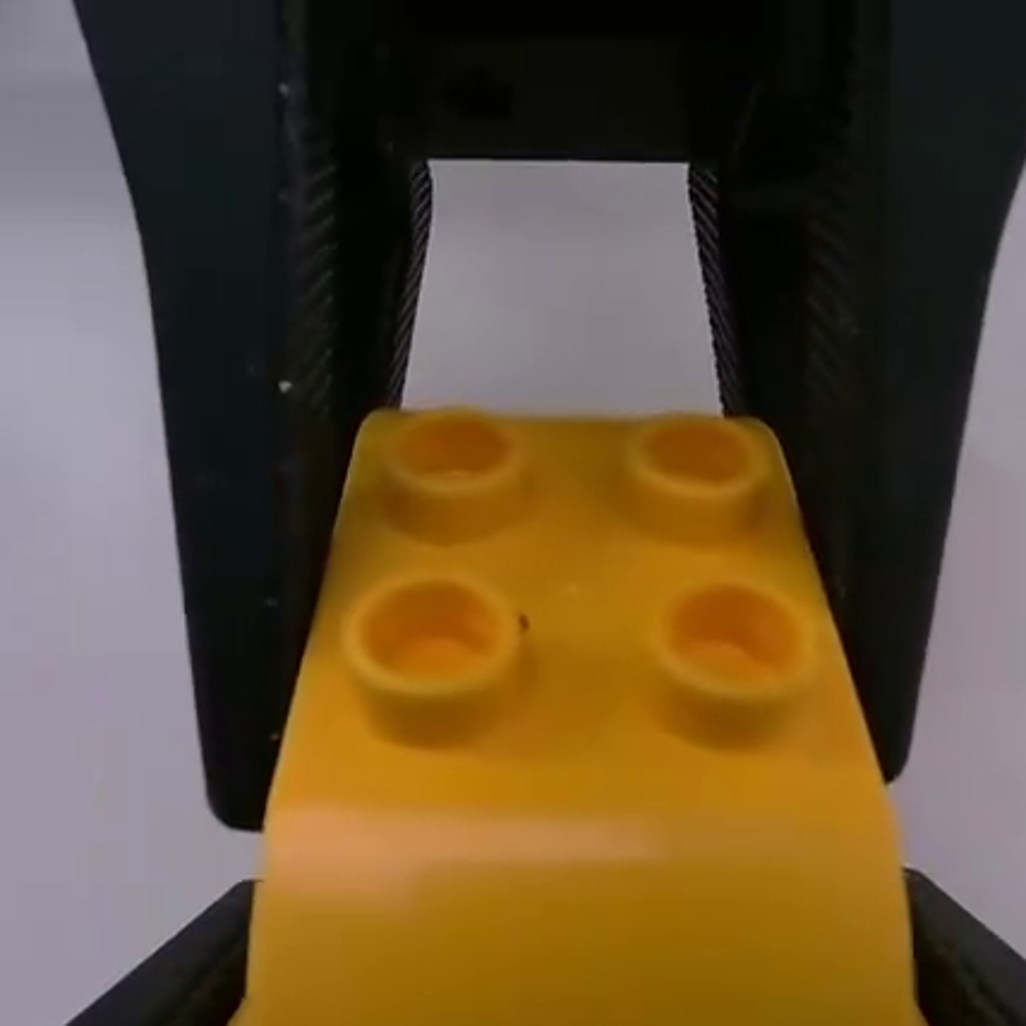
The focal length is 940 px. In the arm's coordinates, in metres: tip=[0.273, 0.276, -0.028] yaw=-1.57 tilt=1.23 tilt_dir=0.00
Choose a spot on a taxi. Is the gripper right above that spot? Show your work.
Taxi: pixel (581, 744)
Spot straight below the gripper: (577, 931)
Offset right in the image ≈ 0.000 m
Offset up in the image ≈ -0.011 m (measured parallel to the ground, though from here the point appears above the landing spot)
Image right, in the arm's axes = (cos(yaw), sin(yaw)) = (cos(-1.57), sin(-1.57)) = (0.001, -1.000)
Image up, in the arm's axes = (-sin(yaw), cos(yaw)) = (1.000, 0.001)
Move = offset right × image right + offset up × image up = 0.000 × (0.001, -1.000) + (-0.011) × (1.000, 0.001) = (-0.011, 0.000) m
New position = tip + move = (0.273, 0.276) + (-0.011, 0.000) = (0.262, 0.276) m
Distance to move = √((-0.011)² + 0.000²) = 0.011 m
Lined up (within 0.02 m)? 0.011 < 0.02, so yes
